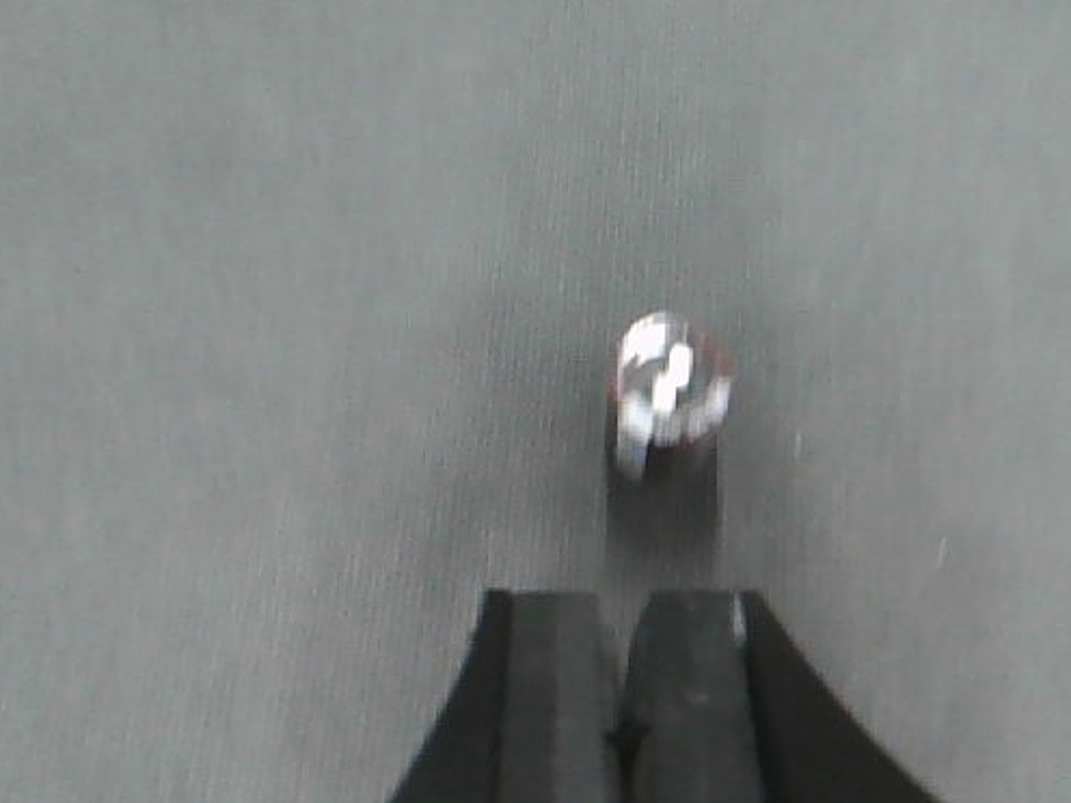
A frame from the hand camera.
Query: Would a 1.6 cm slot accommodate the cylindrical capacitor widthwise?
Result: no
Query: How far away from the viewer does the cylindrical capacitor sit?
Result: 25.1 cm
